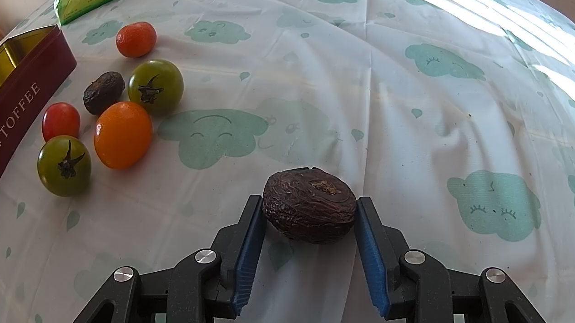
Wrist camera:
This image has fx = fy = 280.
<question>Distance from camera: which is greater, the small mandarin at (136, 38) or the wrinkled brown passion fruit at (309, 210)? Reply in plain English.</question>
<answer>The small mandarin is farther.</answer>
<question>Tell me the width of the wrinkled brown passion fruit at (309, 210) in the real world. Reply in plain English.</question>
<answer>About 39 mm across.</answer>
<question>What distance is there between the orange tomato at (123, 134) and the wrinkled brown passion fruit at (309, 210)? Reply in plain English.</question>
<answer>Roughly 104 mm in a straight line.</answer>
